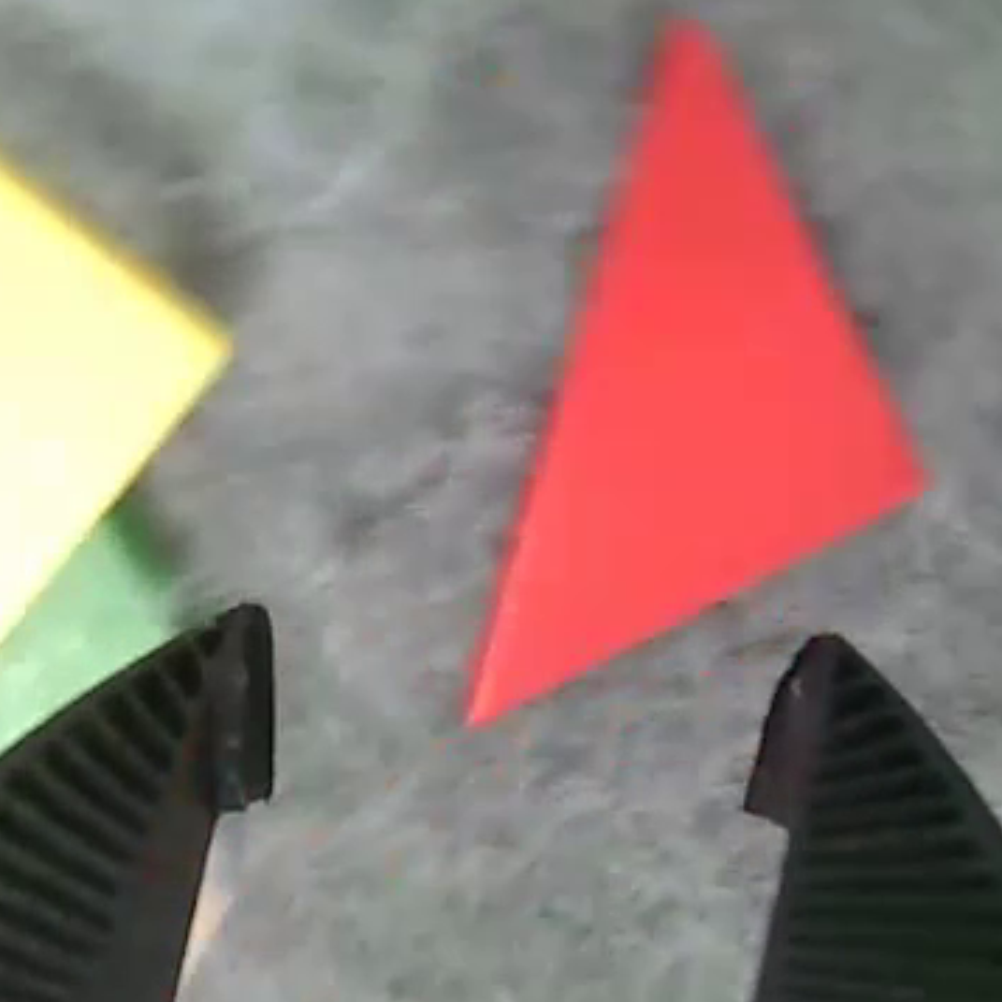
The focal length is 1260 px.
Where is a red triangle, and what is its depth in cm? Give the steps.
Location: (705, 374)
Edge pixels: (565, 368), (922, 475)
Apparent size = sqrt((922 - 565)^2 + (475 - 368)^2) = 373 px
True size ≈ 5.0 cm
Distance from the camera = focal length * true size / apparent size = 1260 * 5.0 / 373 = 16.9 cm
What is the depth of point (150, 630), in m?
0.176
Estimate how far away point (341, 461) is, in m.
0.176
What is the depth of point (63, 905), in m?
0.089
